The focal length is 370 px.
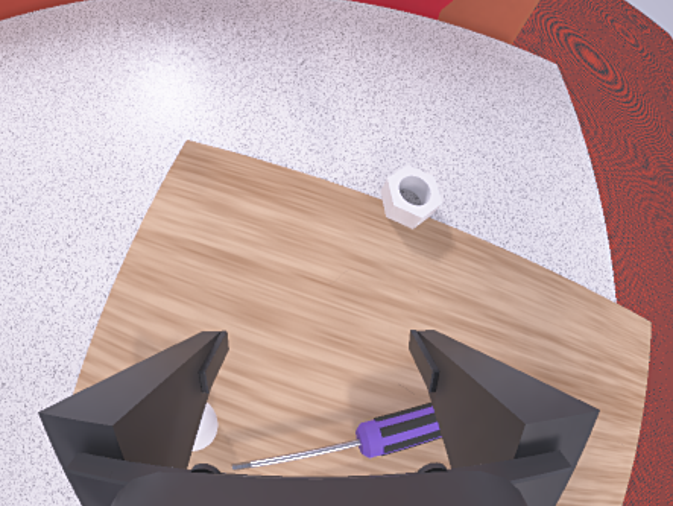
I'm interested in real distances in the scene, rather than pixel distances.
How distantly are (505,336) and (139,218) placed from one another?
0.243 metres

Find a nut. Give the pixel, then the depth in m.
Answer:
[415, 186], 0.236 m

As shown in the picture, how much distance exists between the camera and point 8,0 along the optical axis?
339 mm

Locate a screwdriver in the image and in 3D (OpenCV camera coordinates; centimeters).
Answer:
[374, 436], at (2.0, 9.0, 16.8)

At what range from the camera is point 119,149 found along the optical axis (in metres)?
0.224

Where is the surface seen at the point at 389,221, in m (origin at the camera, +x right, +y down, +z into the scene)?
(0.033, -0.020, 0.232)

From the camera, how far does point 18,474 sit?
140mm

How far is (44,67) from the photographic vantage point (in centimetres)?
24.4

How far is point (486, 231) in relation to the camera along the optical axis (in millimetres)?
244

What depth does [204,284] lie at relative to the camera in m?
0.200

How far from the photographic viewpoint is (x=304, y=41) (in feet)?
0.928

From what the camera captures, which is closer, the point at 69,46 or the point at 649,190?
the point at 69,46

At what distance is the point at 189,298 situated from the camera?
196 millimetres

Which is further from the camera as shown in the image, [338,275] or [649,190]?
[649,190]

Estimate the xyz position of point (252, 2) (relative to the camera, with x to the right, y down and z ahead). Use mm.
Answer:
(-75, -242, 297)

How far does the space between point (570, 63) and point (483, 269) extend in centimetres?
255.0

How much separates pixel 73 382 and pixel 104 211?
10.9 cm

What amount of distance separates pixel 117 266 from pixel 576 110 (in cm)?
228.9

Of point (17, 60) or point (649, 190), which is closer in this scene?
point (17, 60)
